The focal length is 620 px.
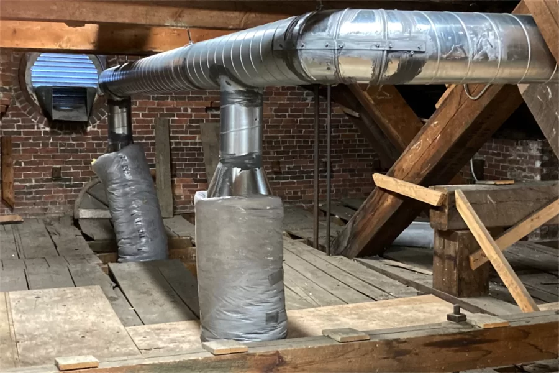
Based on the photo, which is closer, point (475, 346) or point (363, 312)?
point (475, 346)

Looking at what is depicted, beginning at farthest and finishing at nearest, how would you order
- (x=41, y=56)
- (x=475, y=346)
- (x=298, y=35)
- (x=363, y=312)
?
1. (x=41, y=56)
2. (x=363, y=312)
3. (x=475, y=346)
4. (x=298, y=35)

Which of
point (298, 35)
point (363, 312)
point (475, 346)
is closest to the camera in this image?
point (298, 35)

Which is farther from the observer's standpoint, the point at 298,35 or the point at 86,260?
the point at 86,260

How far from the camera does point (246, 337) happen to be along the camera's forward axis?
262 cm

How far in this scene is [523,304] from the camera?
10.3 feet

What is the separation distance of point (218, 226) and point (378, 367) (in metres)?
0.88

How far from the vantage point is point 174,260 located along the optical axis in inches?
184

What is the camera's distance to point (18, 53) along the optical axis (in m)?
6.21

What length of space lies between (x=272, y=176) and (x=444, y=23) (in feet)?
16.4

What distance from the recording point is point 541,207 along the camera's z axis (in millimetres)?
3508

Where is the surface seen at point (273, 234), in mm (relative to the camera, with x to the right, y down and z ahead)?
(-24, 200, 2592)

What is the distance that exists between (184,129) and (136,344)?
424 cm

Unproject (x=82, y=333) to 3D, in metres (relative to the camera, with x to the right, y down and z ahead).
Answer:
(-0.97, 0.72, 3.07)

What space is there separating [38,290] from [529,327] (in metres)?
2.75

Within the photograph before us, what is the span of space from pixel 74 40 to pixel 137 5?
0.94 metres

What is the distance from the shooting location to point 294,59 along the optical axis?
2.23 metres

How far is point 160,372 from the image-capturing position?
228 centimetres

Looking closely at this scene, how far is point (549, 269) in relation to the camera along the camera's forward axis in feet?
14.0

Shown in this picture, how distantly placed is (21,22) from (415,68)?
331 cm

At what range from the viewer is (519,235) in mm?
3473

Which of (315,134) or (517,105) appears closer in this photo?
(517,105)

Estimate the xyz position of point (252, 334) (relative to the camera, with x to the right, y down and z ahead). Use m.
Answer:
(-0.11, 0.62, 2.62)
